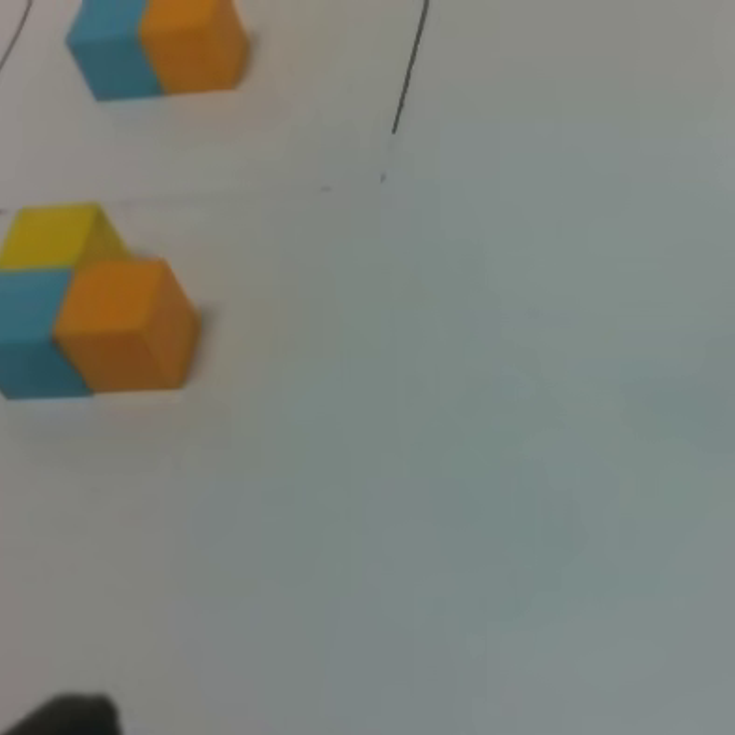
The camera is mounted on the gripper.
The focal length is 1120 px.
Side to side, the width of the orange cube at <124, 327> is about 5.8 centimeters.
From where the picture was taken, the orange cube at <124, 327> is about 44.9 centimeters away.
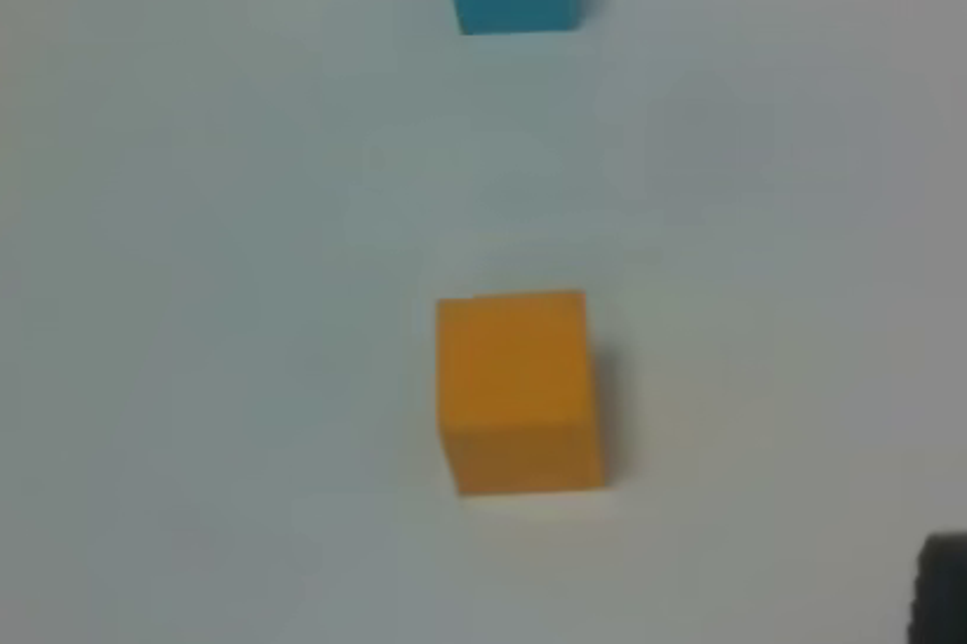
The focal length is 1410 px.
From where the picture was taken, the orange cube at <518, 424> is about 35.6 centimeters away.
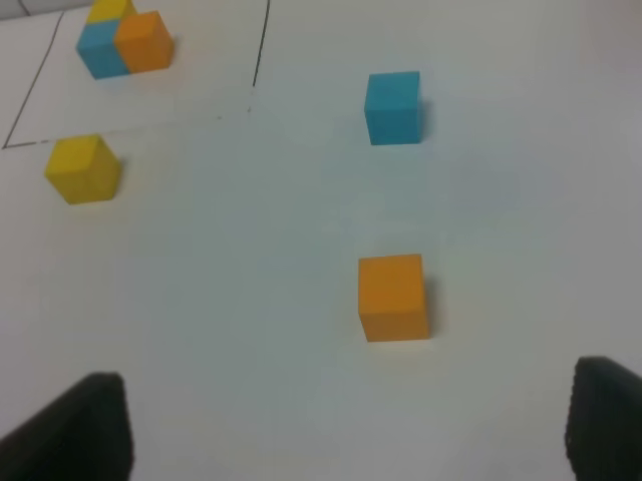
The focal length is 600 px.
From where the picture was taken, the yellow cube at <83, 169> is about 48.4 centimeters away.
